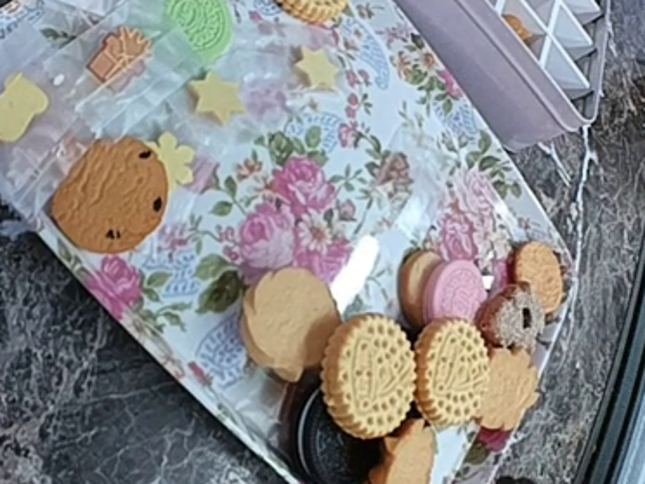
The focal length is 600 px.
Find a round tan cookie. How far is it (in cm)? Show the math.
Position in the image: (368, 375)
Edges: (367, 316), (367, 438)
Size in the image = 438 - 316 = 122 px
True size: about 4.6 cm
Distance from the camera = focal length * true size / size in the image = 600 * 4.6 / 122 = 22.6 cm
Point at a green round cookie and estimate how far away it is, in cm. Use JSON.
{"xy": [198, 7], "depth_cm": 23.7}
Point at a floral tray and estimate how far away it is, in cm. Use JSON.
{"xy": [371, 170], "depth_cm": 27.3}
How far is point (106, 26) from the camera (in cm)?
20.5
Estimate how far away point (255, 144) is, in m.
0.24
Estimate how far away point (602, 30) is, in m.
0.34
